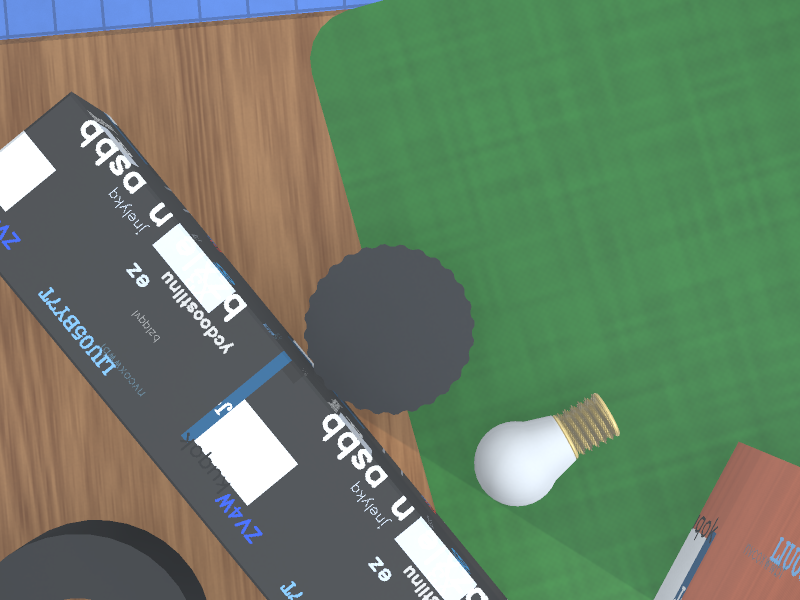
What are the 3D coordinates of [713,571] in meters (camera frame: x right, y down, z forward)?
(0.081, 0.070, 0.284)

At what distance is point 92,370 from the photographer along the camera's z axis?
10.89 inches

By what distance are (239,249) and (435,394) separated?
0.235 feet

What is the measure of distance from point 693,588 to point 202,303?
14.9cm

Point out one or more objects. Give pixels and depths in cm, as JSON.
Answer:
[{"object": "cap", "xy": [389, 329], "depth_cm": 29.6}]

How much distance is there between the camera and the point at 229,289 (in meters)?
0.28

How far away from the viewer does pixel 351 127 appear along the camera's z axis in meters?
0.32

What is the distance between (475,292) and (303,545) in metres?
0.09

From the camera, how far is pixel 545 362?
1.034 feet

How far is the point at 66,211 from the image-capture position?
27.7 cm

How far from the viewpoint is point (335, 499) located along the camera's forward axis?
277 mm

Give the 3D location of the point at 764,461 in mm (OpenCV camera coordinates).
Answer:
(96, 43, 289)

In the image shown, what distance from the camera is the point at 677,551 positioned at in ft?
1.03

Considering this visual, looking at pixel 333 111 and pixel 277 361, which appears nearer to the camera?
pixel 277 361

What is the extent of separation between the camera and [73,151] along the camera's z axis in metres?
0.28

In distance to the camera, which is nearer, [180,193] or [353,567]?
[353,567]

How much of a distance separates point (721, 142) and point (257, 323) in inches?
5.66
